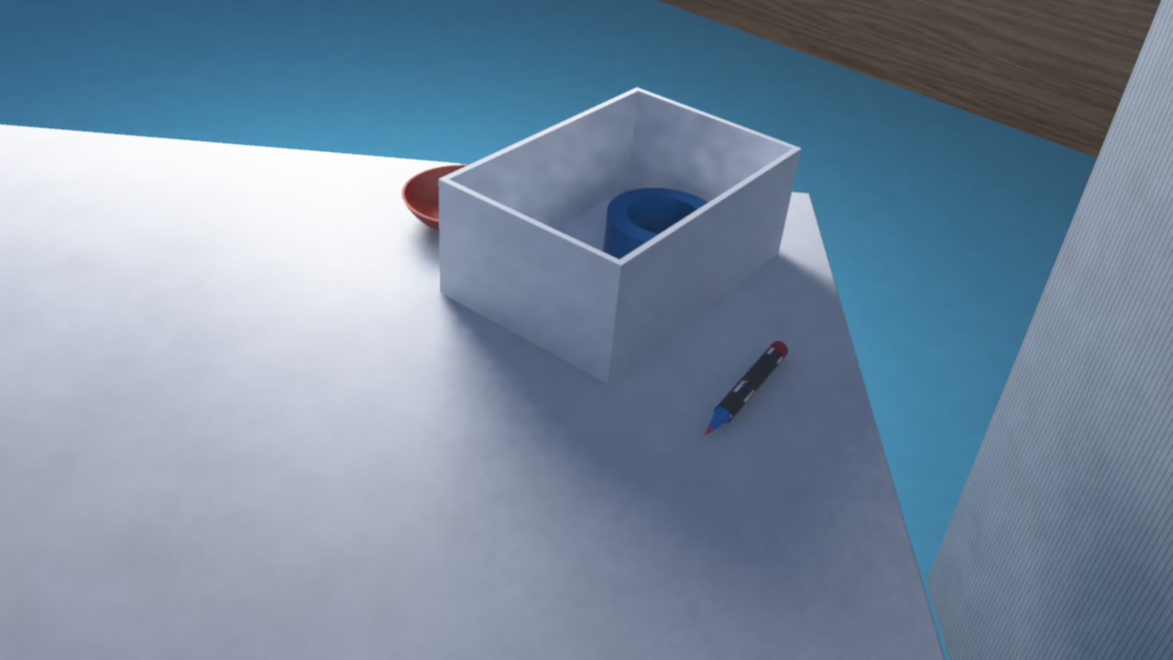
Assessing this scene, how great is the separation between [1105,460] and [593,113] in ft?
2.155

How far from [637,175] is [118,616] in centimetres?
70.4

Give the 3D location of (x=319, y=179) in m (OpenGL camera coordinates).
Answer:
(-0.295, 0.166, -1.132)

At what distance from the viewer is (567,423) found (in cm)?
83.3

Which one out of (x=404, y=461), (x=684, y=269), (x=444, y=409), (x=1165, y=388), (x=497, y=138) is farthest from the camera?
(x=497, y=138)

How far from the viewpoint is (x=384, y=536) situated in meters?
0.721

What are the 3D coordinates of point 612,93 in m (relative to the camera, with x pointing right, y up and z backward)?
(0.077, 0.701, -3.035)

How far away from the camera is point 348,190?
111.7 cm

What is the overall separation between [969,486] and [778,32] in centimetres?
235.8

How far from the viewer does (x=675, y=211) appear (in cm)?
105.6

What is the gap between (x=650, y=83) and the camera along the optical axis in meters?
3.113

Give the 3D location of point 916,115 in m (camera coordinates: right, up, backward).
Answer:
(0.990, 0.644, -3.073)

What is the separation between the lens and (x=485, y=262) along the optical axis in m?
0.911

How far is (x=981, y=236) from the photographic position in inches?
98.13

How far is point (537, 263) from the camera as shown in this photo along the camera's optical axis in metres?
0.869

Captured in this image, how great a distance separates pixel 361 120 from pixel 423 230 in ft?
5.944

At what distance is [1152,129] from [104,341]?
1033mm

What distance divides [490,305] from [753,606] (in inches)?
14.74

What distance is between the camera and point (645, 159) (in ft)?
3.703

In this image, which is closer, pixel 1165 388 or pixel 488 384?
pixel 488 384

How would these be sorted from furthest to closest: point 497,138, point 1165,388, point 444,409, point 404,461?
1. point 497,138
2. point 1165,388
3. point 444,409
4. point 404,461

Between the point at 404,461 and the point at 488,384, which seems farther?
the point at 488,384

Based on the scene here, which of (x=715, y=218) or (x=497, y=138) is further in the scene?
(x=497, y=138)
